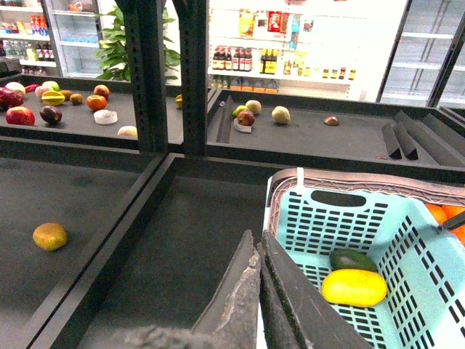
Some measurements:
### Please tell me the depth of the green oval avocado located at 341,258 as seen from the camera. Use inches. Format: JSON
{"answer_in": 22.4}

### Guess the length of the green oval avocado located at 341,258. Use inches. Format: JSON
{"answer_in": 3.2}

